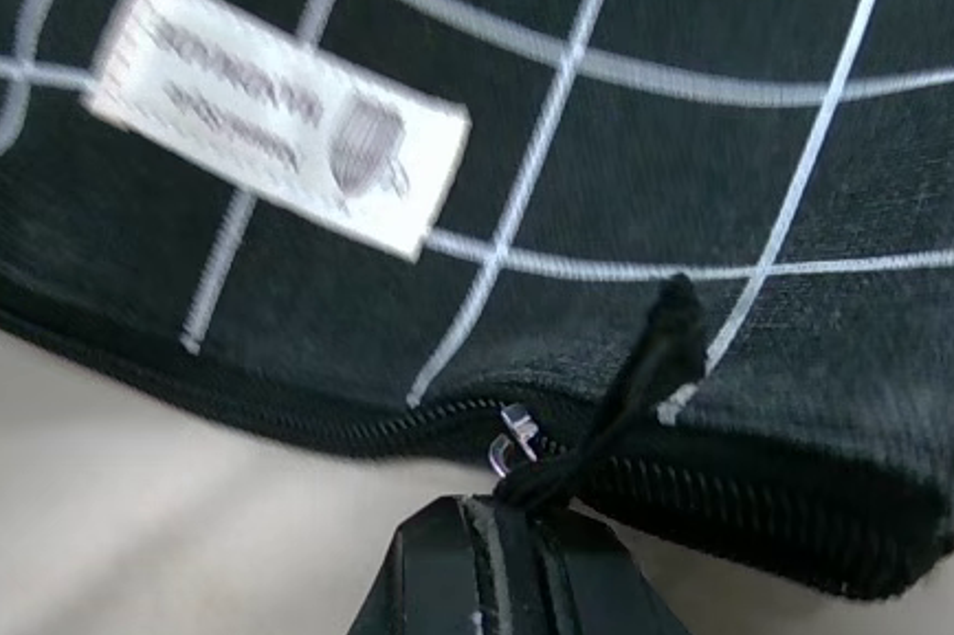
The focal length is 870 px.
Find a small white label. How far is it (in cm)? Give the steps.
Pixel: (278, 108)
Opposite edges: (107, 32), (443, 191)
Size in the image = sqrt((443 - 107)**2 + (191 - 32)**2) = 372 px
Actual size ~ 5.2 cm
Distance = focal length * actual size / size in the image = 870 * 5.2 / 372 = 12.2 cm
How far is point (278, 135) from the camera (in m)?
0.12
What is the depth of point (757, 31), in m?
0.12
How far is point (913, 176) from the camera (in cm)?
10.8
